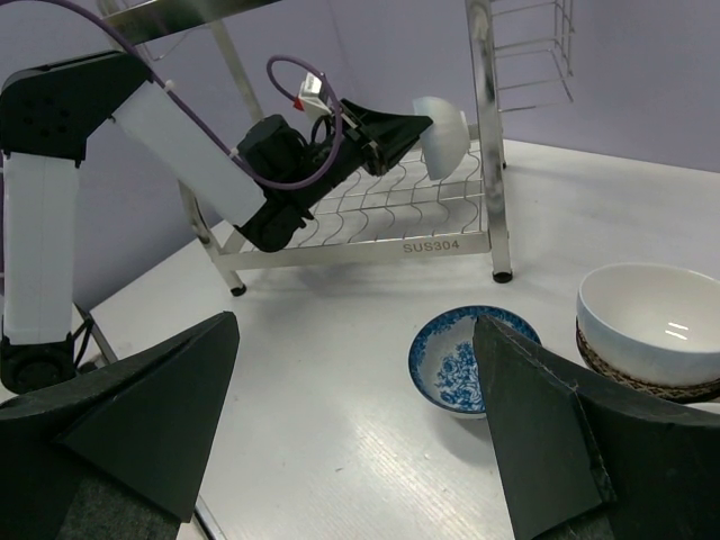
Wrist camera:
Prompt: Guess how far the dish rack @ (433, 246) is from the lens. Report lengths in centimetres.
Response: 51.1 centimetres

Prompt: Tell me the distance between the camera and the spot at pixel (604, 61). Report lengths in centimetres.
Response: 60.2 centimetres

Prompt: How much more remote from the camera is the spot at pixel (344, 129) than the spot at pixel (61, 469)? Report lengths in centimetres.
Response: 49.3 centimetres

